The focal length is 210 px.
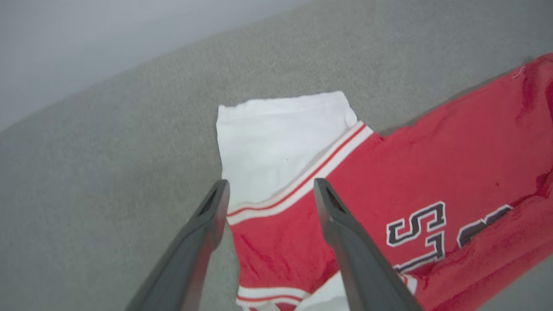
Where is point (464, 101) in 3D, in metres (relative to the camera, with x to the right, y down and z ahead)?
(0.243, -0.062, 0.262)

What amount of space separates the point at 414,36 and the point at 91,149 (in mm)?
460

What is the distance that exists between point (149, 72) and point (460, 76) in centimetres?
42.2

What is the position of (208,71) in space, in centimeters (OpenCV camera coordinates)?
(-8.9, -10.5, 28.4)

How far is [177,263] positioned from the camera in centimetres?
6.2

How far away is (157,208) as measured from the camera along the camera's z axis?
237mm

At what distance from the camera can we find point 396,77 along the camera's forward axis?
0.273 meters

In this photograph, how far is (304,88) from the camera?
10.67 inches

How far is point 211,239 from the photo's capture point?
0.263 ft

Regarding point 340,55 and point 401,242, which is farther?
point 340,55

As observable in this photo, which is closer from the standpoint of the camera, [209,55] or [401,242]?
[401,242]

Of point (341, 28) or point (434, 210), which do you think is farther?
point (341, 28)

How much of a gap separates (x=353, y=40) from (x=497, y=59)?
8.36 inches

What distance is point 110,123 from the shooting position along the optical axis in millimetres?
268

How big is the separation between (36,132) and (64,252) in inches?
6.69

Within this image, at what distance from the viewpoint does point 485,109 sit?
259 mm

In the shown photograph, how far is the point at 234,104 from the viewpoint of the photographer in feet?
0.880

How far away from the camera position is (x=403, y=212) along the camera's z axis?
23.2 centimetres

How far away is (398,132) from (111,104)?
369 millimetres

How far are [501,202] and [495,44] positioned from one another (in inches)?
9.32

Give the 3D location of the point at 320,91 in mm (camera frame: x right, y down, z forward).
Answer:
(58, -74, 269)
